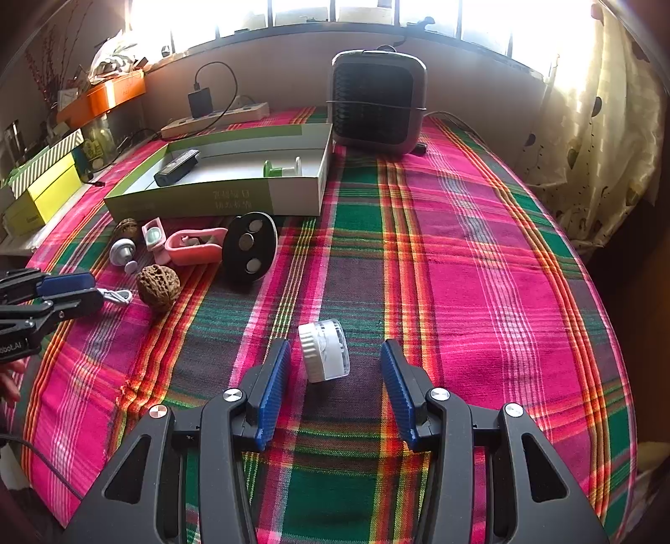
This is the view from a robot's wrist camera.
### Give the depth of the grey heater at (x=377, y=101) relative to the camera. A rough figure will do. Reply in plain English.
From the viewpoint of this photo, the grey heater at (x=377, y=101) is 24 centimeters away.

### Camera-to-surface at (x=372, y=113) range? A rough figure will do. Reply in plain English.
The surface at (x=372, y=113) is at a depth of 25 centimeters.

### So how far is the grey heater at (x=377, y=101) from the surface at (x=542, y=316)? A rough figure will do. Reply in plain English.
Measured in 3D, the distance from the grey heater at (x=377, y=101) to the surface at (x=542, y=316) is 27 centimeters.

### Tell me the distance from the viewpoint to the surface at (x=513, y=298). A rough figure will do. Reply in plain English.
In camera coordinates, the surface at (x=513, y=298) has a depth of 15 centimeters.

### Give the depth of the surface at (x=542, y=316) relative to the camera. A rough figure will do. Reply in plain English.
As far as I can tell, the surface at (x=542, y=316) is 14 centimeters from the camera.

